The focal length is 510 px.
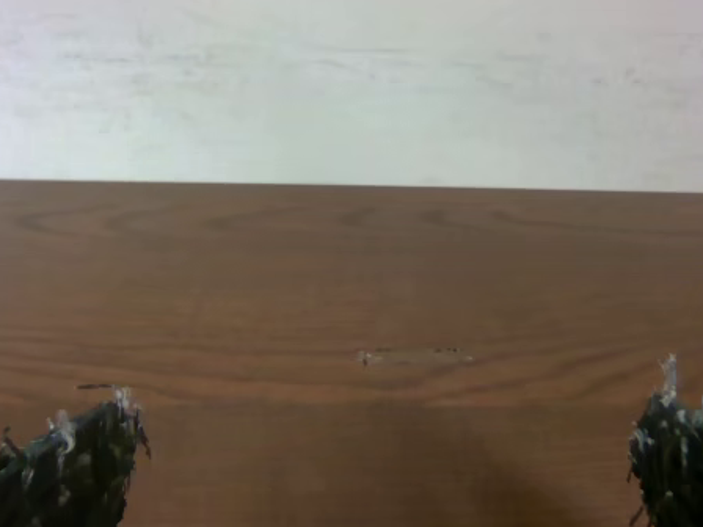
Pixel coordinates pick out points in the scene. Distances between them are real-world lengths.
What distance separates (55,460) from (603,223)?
574 millimetres

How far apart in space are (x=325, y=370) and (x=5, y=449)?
7.33 inches

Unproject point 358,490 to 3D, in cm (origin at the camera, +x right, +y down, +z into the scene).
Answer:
(0.4, 12.1, 27.2)

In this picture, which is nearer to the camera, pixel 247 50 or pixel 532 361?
pixel 532 361

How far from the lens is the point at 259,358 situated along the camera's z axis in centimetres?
35.9

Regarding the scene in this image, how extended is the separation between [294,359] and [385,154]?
321 millimetres

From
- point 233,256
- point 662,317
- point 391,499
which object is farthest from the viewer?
point 233,256

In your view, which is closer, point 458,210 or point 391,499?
point 391,499

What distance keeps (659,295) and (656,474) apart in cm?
40.6

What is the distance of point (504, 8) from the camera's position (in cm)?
51.8

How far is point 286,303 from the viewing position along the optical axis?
0.415 m

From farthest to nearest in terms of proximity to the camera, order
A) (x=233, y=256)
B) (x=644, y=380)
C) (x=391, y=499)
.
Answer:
1. (x=233, y=256)
2. (x=644, y=380)
3. (x=391, y=499)

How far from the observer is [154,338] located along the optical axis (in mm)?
376

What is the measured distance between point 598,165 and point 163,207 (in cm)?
50.7

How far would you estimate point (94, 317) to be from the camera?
1.298 ft

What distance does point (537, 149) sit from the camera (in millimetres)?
595

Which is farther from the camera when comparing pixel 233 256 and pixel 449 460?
pixel 233 256

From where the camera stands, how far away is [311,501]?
0.267 meters

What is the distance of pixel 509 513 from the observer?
0.261m

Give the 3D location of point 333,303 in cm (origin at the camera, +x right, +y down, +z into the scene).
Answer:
(-1.4, 3.2, 41.5)

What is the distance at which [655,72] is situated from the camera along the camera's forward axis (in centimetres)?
54.8

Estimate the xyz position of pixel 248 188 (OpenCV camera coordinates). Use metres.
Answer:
(-0.121, -0.088, 0.607)

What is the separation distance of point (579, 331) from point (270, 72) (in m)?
0.406
